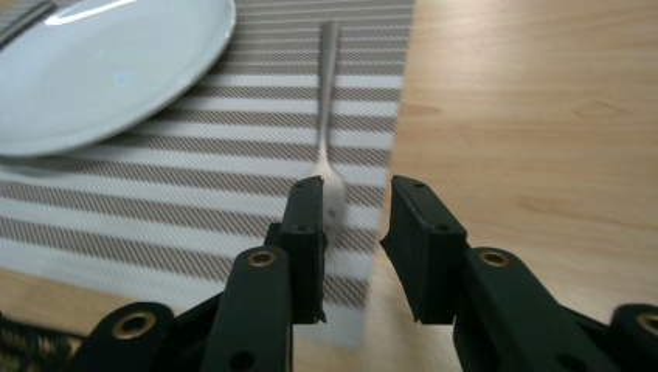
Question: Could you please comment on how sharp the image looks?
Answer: Somewhat soft and blurry

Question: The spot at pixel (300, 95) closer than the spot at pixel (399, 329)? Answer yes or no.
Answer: No

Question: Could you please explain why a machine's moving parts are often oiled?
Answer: Oil reduces friction and wear between parts that rub together.

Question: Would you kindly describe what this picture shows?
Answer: A black two-fingered gripper is positioned over a metal utensil on a striped placemat, with a pale plate beside it on a wooden surface.

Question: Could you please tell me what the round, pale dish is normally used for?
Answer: Serving food

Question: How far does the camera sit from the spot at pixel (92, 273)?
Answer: 16 cm

